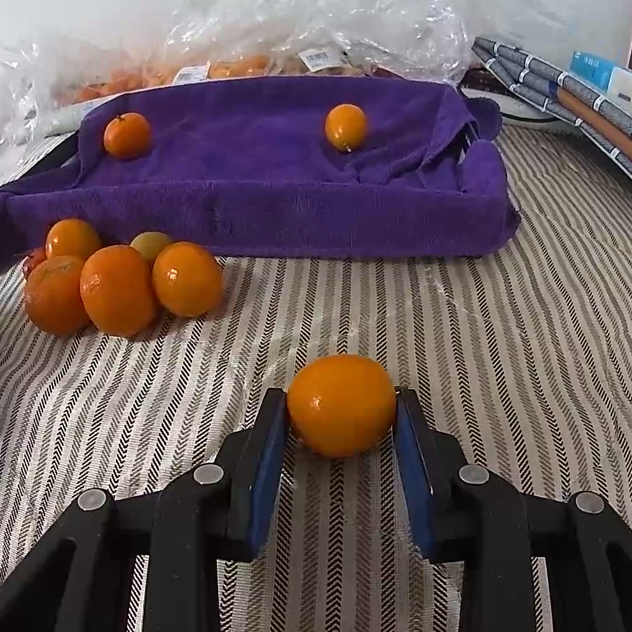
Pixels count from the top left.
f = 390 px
In a mirrored copy of this image, which would be further left, the oval orange fruit at 52,299 or the small orange fruit at 341,400? -> the small orange fruit
If the small orange fruit at 341,400 and the oval orange fruit at 52,299 swapped places, would the small orange fruit at 341,400 end up farther left in the picture? -> yes
Someone facing the camera is told to glance toward the towel at 423,161. With 12 o'clock straight ahead, should they glance nearer 9 o'clock or 3 o'clock? -> 9 o'clock
